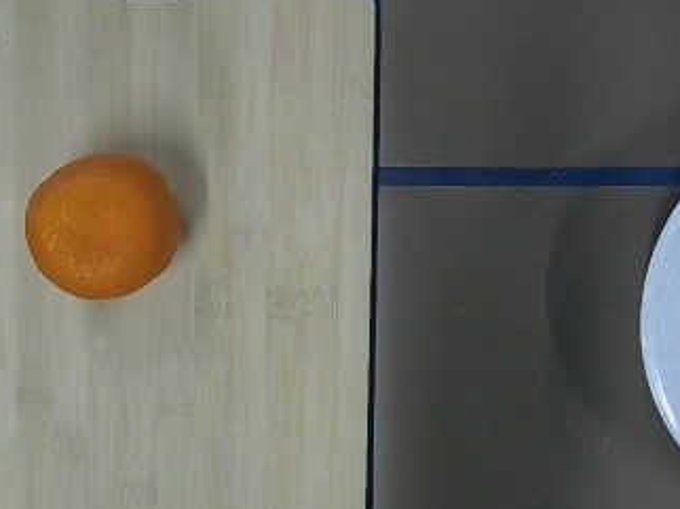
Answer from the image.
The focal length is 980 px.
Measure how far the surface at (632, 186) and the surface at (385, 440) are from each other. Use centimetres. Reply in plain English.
It comes to 19.5cm.
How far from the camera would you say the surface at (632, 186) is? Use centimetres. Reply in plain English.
I'd estimate 52.9cm.
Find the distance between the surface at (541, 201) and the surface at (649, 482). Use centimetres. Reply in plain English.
About 17.1cm.
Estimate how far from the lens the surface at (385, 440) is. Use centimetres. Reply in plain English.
Somewhere near 54.6cm.
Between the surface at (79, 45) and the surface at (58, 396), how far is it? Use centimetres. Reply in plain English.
The distance is about 18.8cm.
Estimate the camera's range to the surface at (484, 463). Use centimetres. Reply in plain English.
Looks like 54.8cm.
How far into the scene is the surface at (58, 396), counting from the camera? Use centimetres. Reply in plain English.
I'd estimate 53.5cm.
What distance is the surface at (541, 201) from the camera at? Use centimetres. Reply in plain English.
Roughly 53.0cm.
